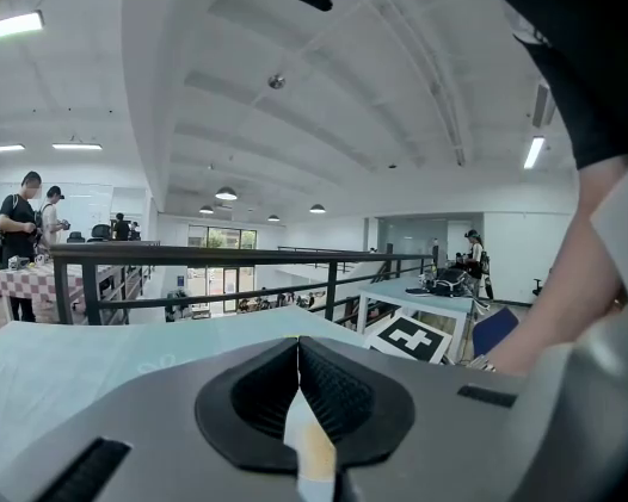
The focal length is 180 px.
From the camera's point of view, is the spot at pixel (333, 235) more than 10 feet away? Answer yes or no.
Yes
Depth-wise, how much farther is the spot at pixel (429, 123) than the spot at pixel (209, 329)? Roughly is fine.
8 feet
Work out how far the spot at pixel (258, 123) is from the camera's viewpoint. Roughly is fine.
11 feet
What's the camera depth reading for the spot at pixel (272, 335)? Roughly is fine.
2 feet
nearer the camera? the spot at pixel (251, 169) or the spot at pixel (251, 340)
The spot at pixel (251, 340)
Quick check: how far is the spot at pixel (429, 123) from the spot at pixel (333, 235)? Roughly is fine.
14 feet
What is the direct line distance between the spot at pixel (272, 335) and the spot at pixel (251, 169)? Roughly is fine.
19 feet
